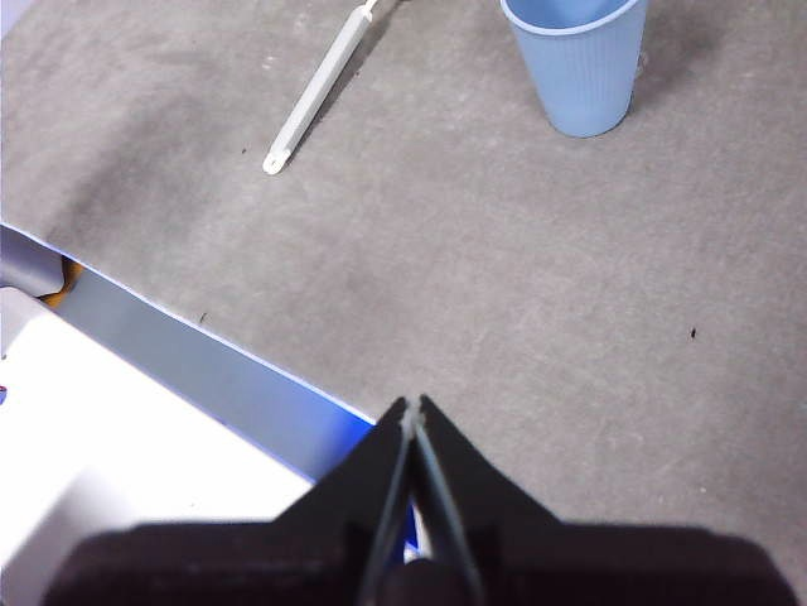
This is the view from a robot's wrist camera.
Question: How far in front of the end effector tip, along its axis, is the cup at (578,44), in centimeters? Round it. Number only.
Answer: 22

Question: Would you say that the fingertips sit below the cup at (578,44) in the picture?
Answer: yes

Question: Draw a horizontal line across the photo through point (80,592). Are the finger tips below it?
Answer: no

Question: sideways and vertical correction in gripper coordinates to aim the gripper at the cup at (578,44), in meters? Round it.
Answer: right 0.09 / up 0.09

